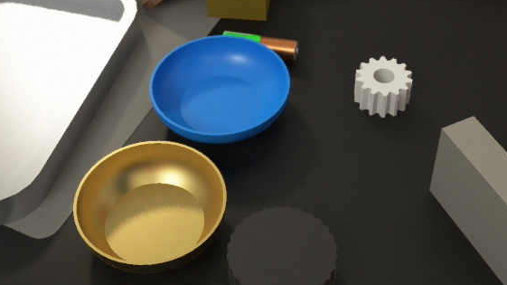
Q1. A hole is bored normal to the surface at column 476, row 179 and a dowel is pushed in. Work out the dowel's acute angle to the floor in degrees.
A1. 0 degrees

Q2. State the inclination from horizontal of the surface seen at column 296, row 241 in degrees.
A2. 0 degrees

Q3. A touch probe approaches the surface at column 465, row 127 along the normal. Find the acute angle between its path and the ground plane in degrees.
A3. 90 degrees

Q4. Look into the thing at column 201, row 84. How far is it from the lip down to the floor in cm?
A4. 2.0 centimeters

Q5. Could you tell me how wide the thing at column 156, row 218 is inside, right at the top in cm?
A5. 7.9 centimeters

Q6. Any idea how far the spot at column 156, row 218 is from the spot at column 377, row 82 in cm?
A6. 15.8 centimeters

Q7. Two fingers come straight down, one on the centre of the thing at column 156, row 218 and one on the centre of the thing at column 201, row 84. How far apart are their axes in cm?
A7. 9.5 centimeters

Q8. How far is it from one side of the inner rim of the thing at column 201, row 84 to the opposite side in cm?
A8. 8.3 centimeters

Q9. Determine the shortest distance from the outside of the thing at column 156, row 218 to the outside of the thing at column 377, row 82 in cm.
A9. 10.9 centimeters

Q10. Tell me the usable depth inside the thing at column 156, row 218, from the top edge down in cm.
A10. 2.2 centimeters

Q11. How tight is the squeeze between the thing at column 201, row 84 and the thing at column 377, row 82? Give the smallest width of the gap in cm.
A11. 4.1 centimeters

